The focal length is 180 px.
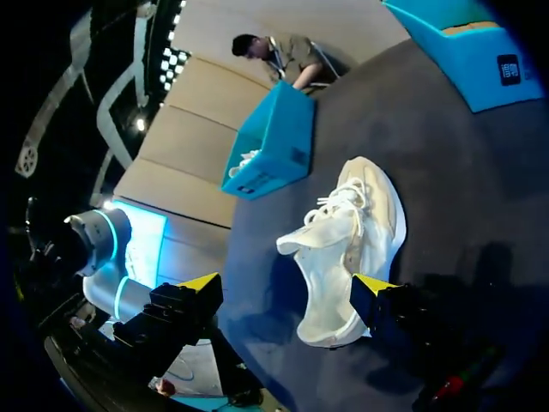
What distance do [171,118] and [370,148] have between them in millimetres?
2518

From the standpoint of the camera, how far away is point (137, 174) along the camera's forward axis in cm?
151.5

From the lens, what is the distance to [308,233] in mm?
166

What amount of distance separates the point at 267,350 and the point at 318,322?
0.334 m

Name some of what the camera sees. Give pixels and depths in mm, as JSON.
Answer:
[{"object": "shoe", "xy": [352, 241], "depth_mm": 180}, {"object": "blue box", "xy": [271, 142], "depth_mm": 406}]

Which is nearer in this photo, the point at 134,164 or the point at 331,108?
the point at 331,108

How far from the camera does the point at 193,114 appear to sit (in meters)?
1.965

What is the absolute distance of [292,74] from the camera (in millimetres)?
1021

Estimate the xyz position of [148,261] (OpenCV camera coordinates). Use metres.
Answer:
(-1.319, 0.483, 1.314)

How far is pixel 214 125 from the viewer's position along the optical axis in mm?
2147

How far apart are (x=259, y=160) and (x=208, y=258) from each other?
1.762m

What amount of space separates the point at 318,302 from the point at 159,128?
258.1cm

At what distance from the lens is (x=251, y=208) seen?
72.9 cm

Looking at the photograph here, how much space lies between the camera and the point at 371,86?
0.335 metres

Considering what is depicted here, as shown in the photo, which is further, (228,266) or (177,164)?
(177,164)

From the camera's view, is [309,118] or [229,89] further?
[229,89]

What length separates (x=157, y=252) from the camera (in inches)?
54.70

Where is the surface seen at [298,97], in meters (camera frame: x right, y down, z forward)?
(0.039, -0.360, 0.492)
